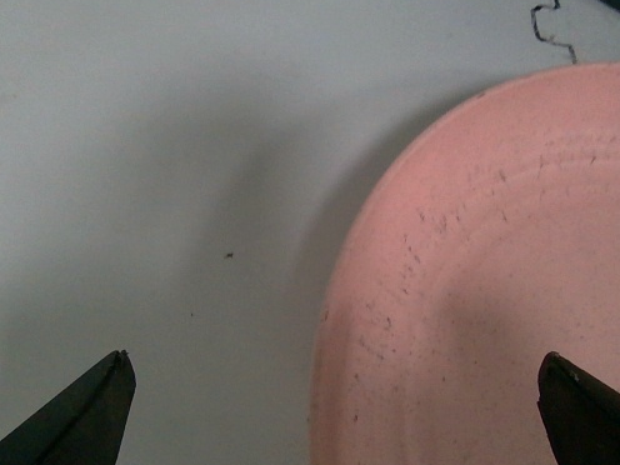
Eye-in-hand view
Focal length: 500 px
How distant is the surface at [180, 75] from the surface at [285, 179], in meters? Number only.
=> 0.05
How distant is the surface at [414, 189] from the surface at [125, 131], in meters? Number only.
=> 0.10
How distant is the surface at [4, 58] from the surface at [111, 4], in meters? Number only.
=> 0.04
